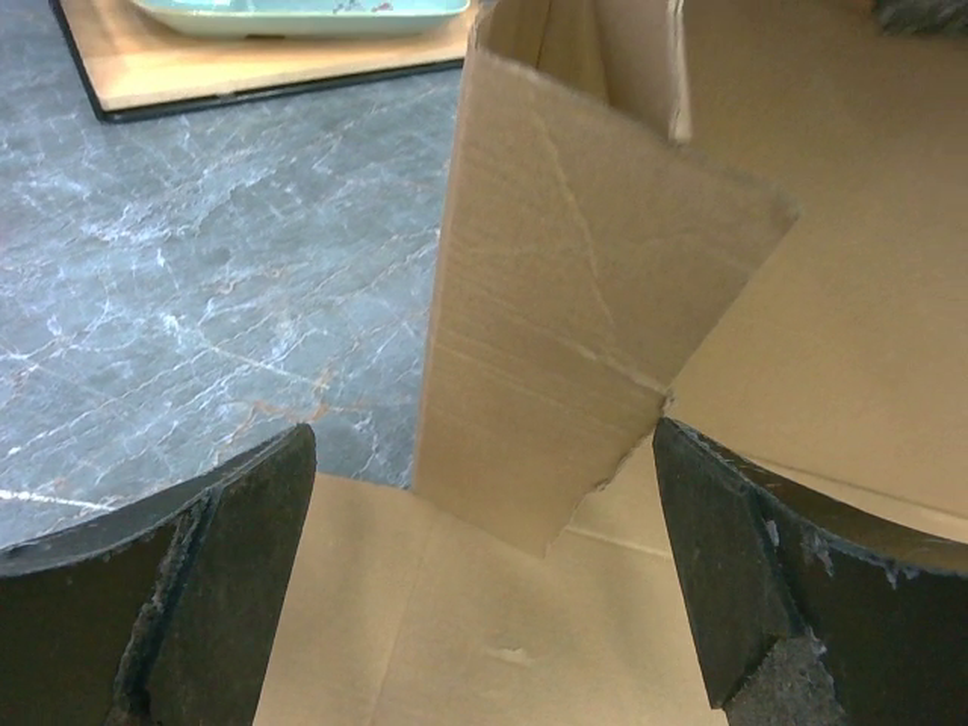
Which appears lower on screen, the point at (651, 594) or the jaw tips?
The point at (651, 594).

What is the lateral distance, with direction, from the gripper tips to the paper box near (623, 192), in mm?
25 mm to the right.

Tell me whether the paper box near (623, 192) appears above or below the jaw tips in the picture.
Above.

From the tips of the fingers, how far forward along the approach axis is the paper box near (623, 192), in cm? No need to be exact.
1 cm.

